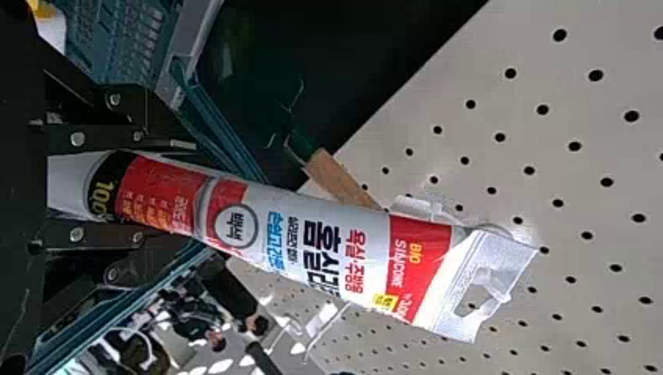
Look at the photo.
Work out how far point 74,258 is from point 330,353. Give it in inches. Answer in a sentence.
Measured in 3D, the distance from point 74,258 to point 330,353 is 18 inches.

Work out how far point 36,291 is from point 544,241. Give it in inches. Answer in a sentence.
Measured in 3D, the distance from point 36,291 to point 544,241 is 11 inches.

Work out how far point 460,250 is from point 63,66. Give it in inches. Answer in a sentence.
Measured in 3D, the distance from point 460,250 to point 63,66 is 5 inches.

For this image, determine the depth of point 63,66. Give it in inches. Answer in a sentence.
From the lens, point 63,66 is about 4 inches away.

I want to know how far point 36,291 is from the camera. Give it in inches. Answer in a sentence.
In this image, the depth of point 36,291 is roughly 3 inches.

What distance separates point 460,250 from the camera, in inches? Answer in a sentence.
From where the picture was taken, point 460,250 is about 4 inches away.

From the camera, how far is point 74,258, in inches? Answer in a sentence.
The distance from the camera to point 74,258 comes out to 4 inches.

